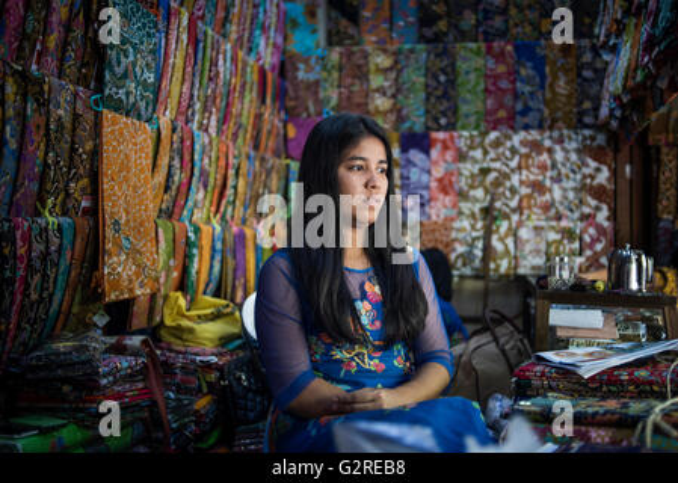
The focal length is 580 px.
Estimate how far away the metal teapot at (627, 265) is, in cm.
227.0
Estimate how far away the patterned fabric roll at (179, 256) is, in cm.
317.6
